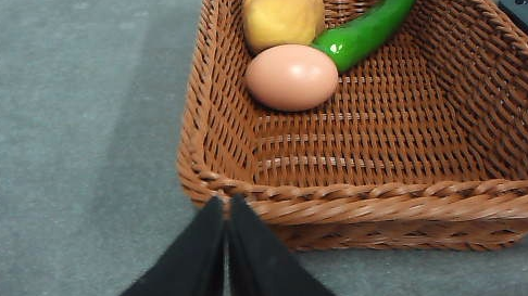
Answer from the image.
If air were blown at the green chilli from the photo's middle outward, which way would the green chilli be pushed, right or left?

right

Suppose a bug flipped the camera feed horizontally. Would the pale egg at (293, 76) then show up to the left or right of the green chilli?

right

